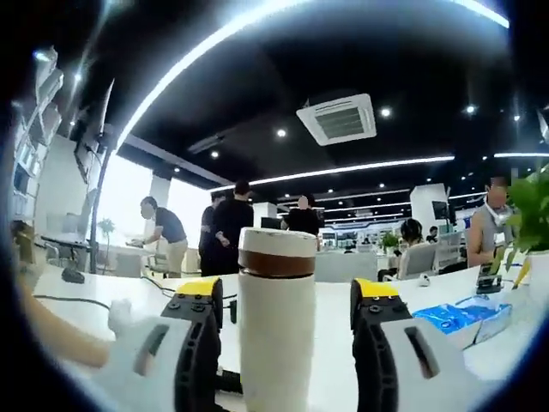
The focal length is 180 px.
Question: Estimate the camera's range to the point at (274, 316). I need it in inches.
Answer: Approximately 4 in.

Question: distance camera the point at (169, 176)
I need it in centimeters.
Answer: Looks like 412 cm.

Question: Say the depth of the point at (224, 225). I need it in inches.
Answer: That's 71 in.

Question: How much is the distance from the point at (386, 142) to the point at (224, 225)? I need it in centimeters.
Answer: Approximately 318 cm.

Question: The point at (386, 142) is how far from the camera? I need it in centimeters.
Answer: Somewhere near 299 cm.

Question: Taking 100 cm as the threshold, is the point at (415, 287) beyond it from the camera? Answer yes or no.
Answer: no

